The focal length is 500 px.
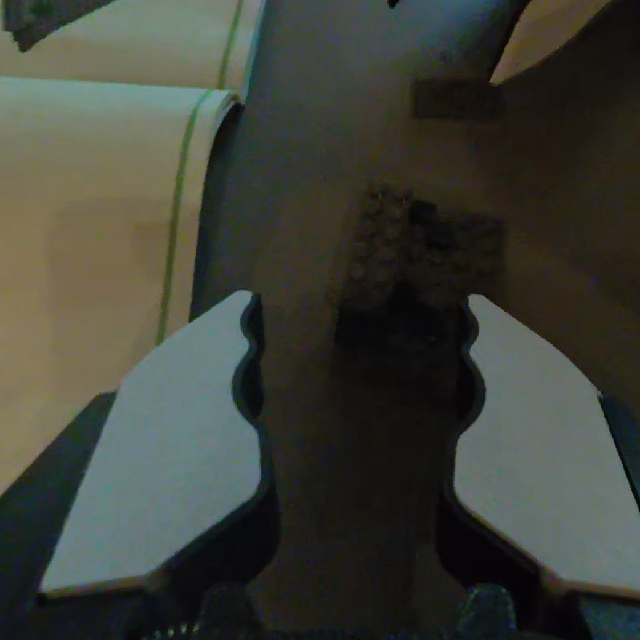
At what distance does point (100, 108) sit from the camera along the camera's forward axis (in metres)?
0.18

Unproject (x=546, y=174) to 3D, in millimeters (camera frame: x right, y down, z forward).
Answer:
(86, -54, 180)

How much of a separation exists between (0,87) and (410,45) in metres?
0.15

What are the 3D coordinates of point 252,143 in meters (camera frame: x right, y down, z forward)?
(-0.024, -0.067, 0.196)

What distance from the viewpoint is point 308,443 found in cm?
15.4

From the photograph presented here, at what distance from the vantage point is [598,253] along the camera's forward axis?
167mm

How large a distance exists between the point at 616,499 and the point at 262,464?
0.05 metres

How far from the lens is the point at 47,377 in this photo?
0.16 metres

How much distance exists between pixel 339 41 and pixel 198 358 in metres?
0.17

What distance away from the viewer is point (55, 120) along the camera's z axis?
178 millimetres

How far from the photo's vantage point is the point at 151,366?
0.330 feet

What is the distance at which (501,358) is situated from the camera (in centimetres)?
9.8

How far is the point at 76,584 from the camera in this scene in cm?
6.2

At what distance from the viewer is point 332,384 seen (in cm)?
16.0

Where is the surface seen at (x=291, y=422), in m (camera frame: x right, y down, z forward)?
(-0.008, 0.032, 0.157)
